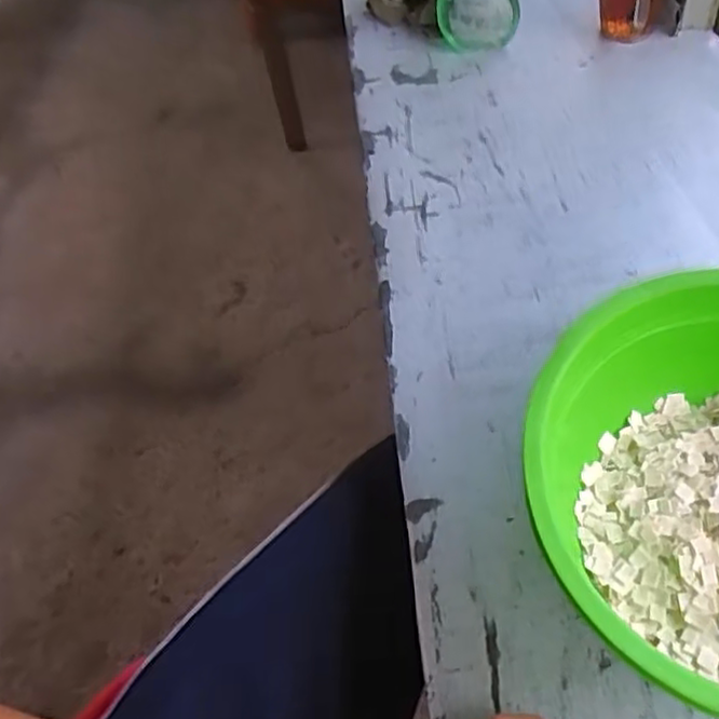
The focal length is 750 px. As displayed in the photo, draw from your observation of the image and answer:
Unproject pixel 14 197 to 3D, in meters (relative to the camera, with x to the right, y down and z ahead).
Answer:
(-0.802, -0.402, 2.015)

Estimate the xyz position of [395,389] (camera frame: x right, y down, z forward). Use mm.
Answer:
(31, 20, 560)

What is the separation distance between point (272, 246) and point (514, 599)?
1382 millimetres

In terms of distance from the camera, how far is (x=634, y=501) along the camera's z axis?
0.447 meters

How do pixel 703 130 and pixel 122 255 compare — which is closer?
pixel 703 130

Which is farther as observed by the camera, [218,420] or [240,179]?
[240,179]

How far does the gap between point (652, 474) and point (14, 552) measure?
1268mm

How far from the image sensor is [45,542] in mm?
1418

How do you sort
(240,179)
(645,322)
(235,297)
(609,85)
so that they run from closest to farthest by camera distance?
(645,322) < (609,85) < (235,297) < (240,179)

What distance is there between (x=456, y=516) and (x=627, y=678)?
0.141 m

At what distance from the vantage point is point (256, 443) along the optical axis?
1.458 meters

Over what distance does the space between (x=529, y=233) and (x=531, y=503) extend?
1.039 ft

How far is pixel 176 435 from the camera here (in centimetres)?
145.6

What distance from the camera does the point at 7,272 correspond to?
1.799 meters

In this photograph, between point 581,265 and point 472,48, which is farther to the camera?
point 472,48

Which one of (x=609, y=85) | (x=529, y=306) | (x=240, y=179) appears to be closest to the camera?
(x=529, y=306)

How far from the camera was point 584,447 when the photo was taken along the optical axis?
0.465 m

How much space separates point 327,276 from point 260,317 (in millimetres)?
170

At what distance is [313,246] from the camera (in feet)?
5.667

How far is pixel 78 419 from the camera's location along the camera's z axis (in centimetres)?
146.2

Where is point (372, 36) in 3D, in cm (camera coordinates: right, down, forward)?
(2.2, -37.3, 86.4)

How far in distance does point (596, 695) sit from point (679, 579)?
0.079m

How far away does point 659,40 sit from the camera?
807mm
